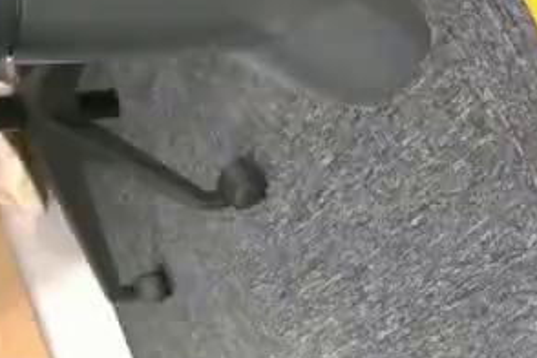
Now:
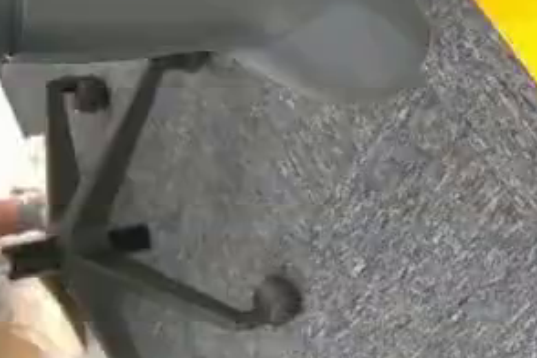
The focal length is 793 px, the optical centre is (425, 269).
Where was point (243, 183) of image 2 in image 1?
[218, 61]
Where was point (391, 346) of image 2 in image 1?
[350, 241]
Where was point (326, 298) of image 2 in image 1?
[290, 187]
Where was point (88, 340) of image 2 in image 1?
[49, 200]
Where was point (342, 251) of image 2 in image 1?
[312, 142]
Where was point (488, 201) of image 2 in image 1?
[461, 111]
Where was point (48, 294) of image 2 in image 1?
[10, 150]
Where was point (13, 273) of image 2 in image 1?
out of view
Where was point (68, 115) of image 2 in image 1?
out of view
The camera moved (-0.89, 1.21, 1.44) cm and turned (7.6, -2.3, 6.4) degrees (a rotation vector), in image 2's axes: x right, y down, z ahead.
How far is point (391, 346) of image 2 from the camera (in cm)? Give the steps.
In image 1: (350, 241)
Lens distortion: small
Without the rotation = (350, 241) rotated by (-7.6, 2.3, -6.4) degrees = (385, 353)
Parallax in y = 353 - 346 = 7 px, too small to triangulate
Depth by eye ~ 100.6 cm
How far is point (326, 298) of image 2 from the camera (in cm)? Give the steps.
In image 1: (290, 187)
Lens distortion: small
Without the rotation = (290, 187) rotated by (-7.6, 2.3, -6.4) degrees = (321, 306)
Parallax in y = 306 - 298 = 8 px, too small to triangulate
Depth by eye ~ 108.7 cm
